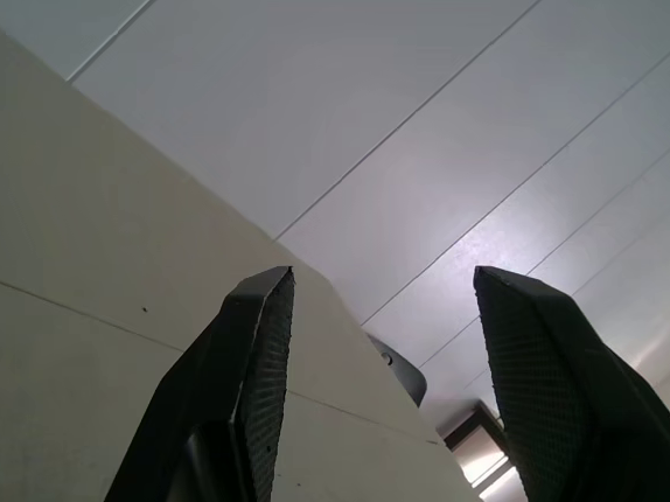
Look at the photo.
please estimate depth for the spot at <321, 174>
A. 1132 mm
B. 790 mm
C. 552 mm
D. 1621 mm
B
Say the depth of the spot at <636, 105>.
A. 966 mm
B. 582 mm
A
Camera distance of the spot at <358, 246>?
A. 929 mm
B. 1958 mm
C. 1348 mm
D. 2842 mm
A
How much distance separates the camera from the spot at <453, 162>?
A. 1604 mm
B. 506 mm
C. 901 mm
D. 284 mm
C
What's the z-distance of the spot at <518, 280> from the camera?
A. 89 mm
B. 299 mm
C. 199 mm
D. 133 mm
A
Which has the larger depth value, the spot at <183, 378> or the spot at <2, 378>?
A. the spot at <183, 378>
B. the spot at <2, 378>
B
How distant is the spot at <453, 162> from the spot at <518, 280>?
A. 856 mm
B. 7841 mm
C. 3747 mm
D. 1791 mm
A
